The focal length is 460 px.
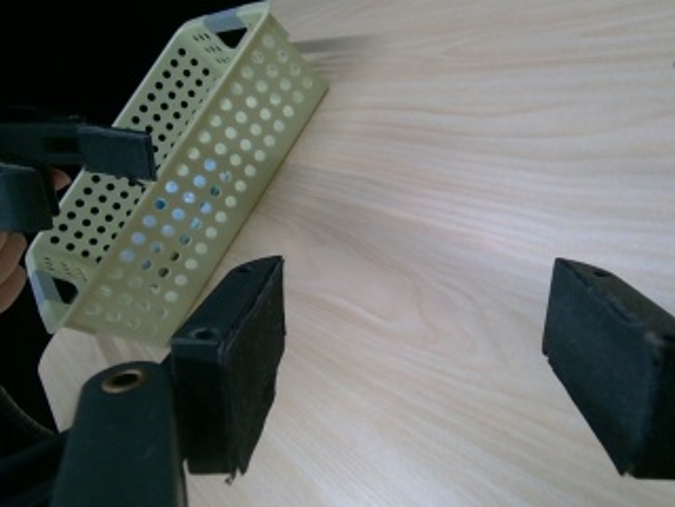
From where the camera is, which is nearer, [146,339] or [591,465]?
[591,465]

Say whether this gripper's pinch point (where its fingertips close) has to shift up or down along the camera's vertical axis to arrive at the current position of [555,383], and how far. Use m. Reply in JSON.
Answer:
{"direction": "down", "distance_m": 0.047}

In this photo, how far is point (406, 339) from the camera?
0.784 ft

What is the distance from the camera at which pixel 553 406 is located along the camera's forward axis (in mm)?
178

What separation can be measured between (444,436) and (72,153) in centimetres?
23.2

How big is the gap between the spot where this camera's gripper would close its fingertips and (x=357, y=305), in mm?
163

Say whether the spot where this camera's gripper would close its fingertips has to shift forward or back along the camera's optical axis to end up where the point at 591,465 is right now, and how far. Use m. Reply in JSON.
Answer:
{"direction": "forward", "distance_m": 0.049}

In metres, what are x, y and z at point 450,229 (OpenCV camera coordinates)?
(0.063, -0.013, 0.251)

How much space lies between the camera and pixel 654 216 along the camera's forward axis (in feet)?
0.598

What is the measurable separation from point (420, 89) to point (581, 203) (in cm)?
15.9

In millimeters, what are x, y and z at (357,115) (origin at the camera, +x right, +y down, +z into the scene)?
(16, -109, 363)

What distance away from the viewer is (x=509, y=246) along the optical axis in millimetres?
222

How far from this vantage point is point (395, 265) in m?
0.266

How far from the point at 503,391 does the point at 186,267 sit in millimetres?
271

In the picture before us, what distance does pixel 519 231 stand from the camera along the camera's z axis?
0.727 feet

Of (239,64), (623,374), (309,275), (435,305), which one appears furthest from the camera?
(239,64)

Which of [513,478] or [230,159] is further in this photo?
[230,159]

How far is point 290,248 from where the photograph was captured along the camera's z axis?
342 mm

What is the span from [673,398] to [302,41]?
51.3cm

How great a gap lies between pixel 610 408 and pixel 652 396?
0.035 ft

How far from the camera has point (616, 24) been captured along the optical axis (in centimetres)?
23.7

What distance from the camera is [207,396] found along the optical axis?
6.7cm

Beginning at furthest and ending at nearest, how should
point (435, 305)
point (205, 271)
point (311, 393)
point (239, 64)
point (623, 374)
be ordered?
point (205, 271) > point (239, 64) > point (311, 393) > point (435, 305) > point (623, 374)

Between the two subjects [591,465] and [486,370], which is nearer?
[591,465]

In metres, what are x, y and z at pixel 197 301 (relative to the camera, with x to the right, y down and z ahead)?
(-0.116, 0.040, 0.393)

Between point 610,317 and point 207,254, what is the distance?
351 millimetres

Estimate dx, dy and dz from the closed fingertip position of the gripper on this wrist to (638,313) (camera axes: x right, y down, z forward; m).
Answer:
(0.027, 0.002, -0.048)
